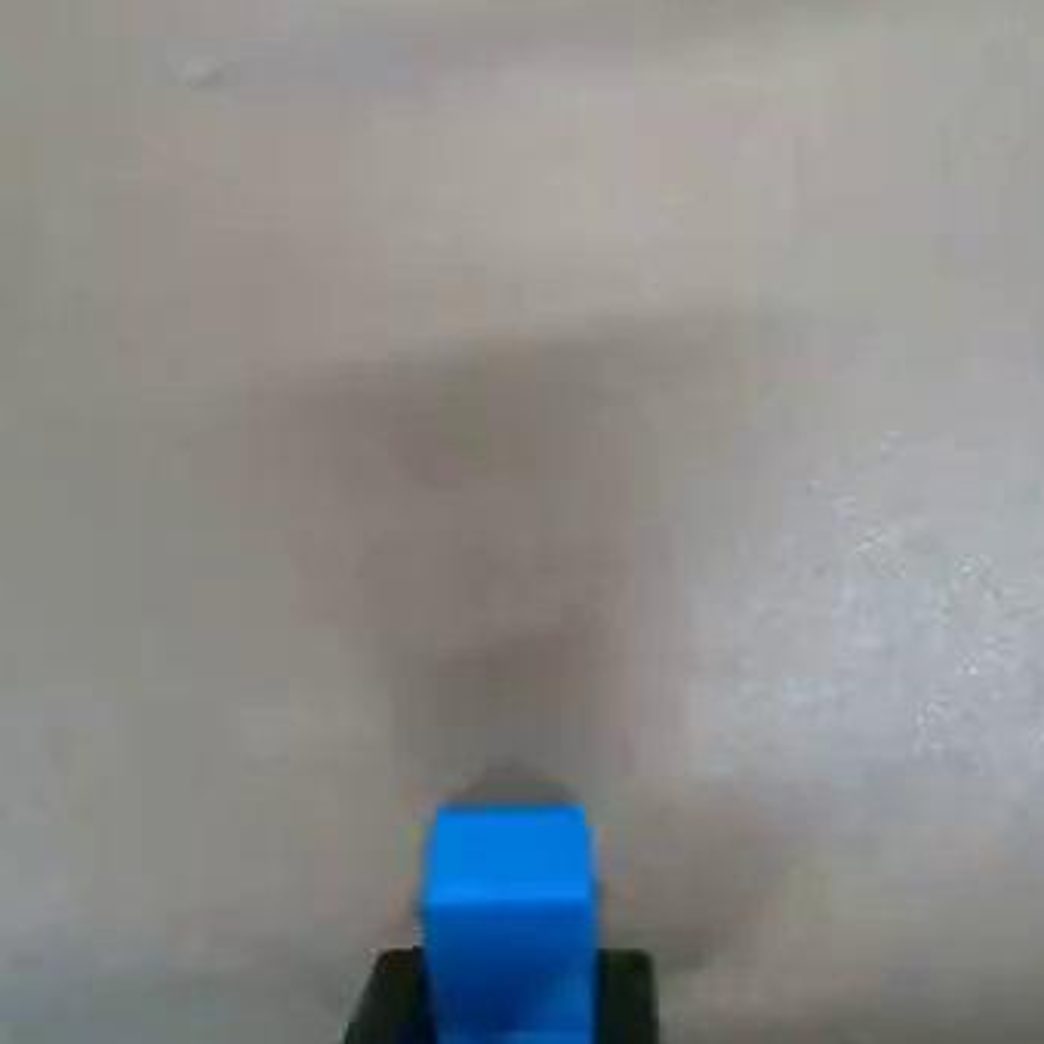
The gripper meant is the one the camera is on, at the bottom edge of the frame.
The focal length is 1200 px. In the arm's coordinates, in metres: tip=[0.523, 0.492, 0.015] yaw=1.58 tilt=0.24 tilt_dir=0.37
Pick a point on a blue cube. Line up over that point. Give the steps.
Blue cube: pixel (515, 965)
Spot straight below the gripper: (523, 1001)
Error right in the picture ≈ -0.001 m
Error up in the picture ≈ 0.015 m
Picture right, in the arm's axes = (cos(yaw), sin(yaw)) = (cos(1.58), sin(1.58)) = (-0.009, 1.000)
Picture up, in the arm's axes = (-sin(yaw), cos(yaw)) = (-1.000, -0.009)
Move = error right × picture right + error up × picture up = -0.001 × (-0.009, 1.000) + 0.015 × (-1.000, -0.009) = (-0.015, -0.001) m
Goal = tip + move = (0.523, 0.492) + (-0.015, -0.001) = (0.508, 0.491) m
Length of the move = √((-0.015)² + (-0.001)²) = 0.015 m
Lined up before the move (within 0.02 m)? 0.015 < 0.02, so yes
